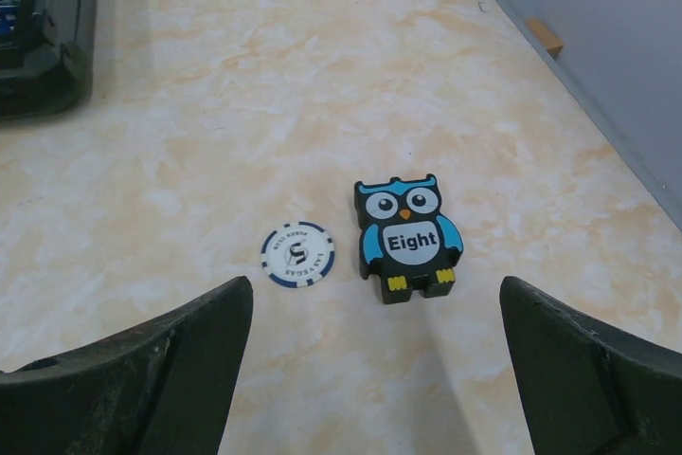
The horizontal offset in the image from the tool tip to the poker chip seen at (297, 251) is 2 inches left.
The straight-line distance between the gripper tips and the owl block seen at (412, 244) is 3 inches.
